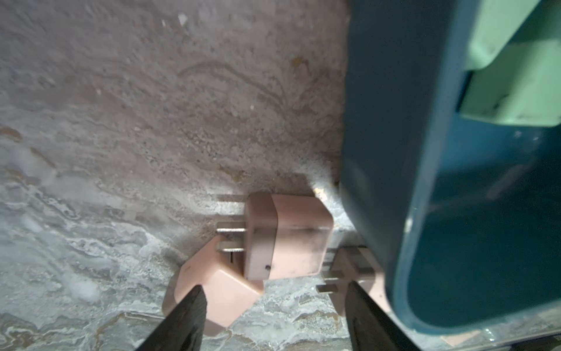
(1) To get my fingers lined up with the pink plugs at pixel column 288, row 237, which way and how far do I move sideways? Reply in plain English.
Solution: For the fingers to line up with the pink plugs at pixel column 288, row 237, the hand should shift 0.6 centimeters right.
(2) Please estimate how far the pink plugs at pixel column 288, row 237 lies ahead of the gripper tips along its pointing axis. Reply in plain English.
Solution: The fingertips would draw level with the pink plugs at pixel column 288, row 237 after a forward move of 1.3 centimeters.
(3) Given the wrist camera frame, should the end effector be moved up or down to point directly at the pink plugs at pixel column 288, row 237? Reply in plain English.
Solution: Seen from the hand camera, aiming at the pink plugs at pixel column 288, row 237 calls for a shift up.
